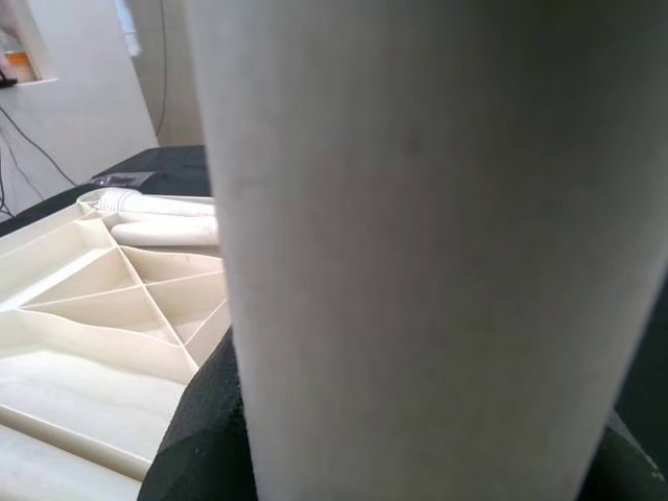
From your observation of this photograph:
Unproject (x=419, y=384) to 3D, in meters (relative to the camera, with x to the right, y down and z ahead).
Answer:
(0.012, 0.019, 0.056)

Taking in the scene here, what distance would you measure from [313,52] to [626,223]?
0.04m

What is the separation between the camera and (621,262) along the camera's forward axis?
0.05m

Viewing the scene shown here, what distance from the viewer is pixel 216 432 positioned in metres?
0.06

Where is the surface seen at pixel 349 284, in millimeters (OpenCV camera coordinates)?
(2, 5, 54)

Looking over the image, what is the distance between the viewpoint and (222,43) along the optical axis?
0.05 metres

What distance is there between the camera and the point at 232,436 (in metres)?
0.06

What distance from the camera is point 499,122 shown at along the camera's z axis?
4.6 cm

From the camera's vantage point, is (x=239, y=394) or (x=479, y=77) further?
(x=239, y=394)

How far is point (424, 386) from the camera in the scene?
0.06 metres

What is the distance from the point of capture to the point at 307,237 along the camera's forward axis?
5.3 cm

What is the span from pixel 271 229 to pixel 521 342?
3.5 centimetres

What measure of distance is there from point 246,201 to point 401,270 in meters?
0.02

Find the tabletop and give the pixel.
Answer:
(124, 291)

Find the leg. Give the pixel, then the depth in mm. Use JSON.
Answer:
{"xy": [418, 239], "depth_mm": 50}

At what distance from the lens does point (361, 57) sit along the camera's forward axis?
0.05m
